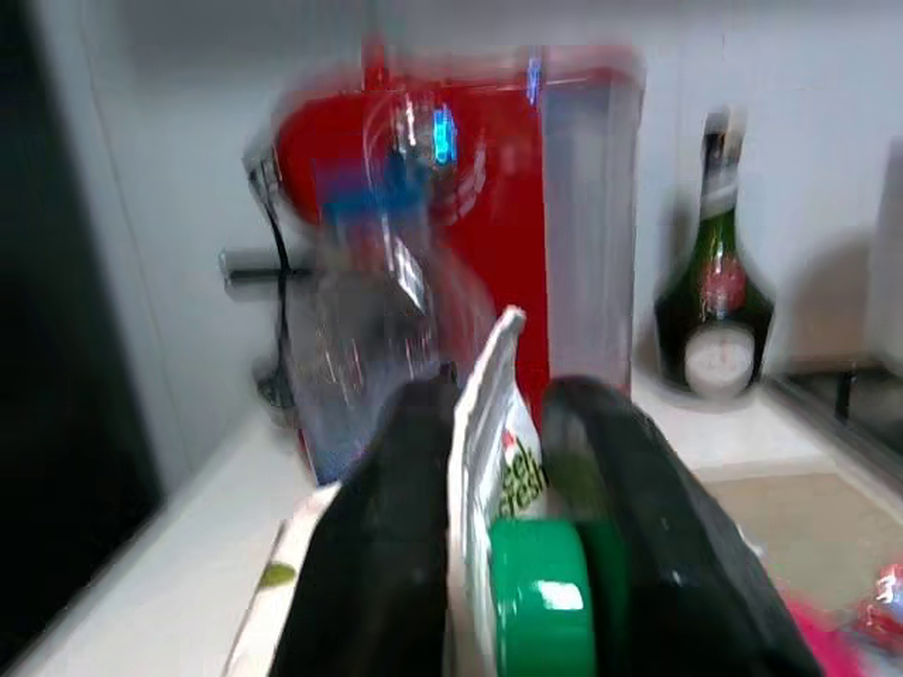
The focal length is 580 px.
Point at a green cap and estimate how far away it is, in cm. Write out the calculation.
Pixel: (538, 567)
Edge pixels: (494, 601), (588, 595)
Size in the image = √((588 - 494)² + (601 - 595)²) = 94 px
Physical size ≈ 1.1 cm
Distance from the camera = focal length · physical size / size in the image = 580 · 1.1 / 94 = 6.8 cm
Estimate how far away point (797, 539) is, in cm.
31.5
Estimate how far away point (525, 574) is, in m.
0.066
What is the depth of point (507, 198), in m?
0.340
